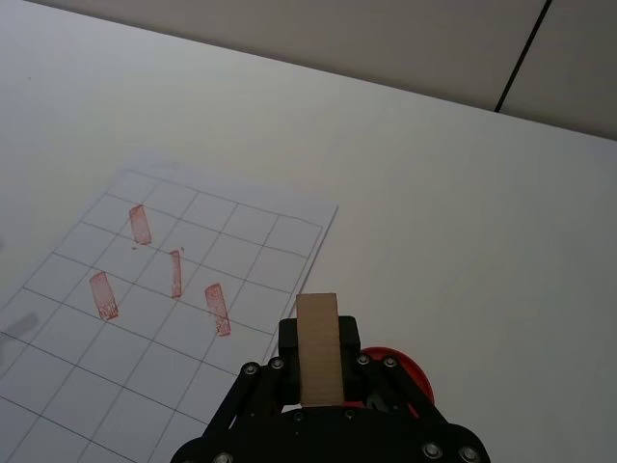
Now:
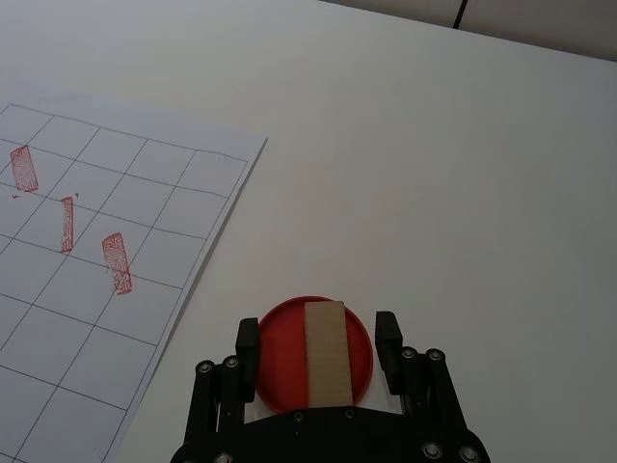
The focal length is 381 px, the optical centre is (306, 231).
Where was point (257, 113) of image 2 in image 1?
[329, 184]
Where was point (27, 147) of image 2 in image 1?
[142, 206]
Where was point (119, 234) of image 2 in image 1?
[218, 285]
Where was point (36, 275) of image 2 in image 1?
[153, 316]
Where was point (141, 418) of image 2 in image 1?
hidden
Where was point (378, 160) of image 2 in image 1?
[433, 229]
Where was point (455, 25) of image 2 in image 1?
[496, 109]
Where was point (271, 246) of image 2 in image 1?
[344, 301]
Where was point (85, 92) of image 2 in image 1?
[186, 160]
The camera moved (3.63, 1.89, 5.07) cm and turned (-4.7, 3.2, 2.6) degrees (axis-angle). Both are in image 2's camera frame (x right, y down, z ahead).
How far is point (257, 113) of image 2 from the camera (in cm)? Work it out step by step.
In image 1: (329, 184)
Lens distortion: small
With the camera's turn undone = (329, 184) rotated by (4.7, -3.2, -2.6) degrees = (305, 151)
Parallax in x = 305 − 257 = 48 px
Pixels from centre = 305 − 306 = -1 px
Depth = (focal length × move right − pixels from centre × move ahead) / parallax = (381 × 3.63 − (-1) × 5.07) / 48 = (1383.03 − (-5.07)) / 48 = 1388.1 / 48 = 28.9 cm
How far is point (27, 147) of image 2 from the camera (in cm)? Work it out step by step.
In image 1: (142, 206)
Lens distortion: small
With the camera's turn undone = (142, 206) rotated by (4.7, -3.2, -2.6) degrees = (113, 182)
Parallax in x = 113 − 27 = 86 px
Pixels from centre = 113 − 306 = -193 px
Depth = (focal length × move right − pixels from centre × move ahead) / parallax = (381 × 3.63 − (-193) × 5.07) / 86 = (1383.03 − (-978.51)) / 86 = 2361.54 / 86 = 27.5 cm
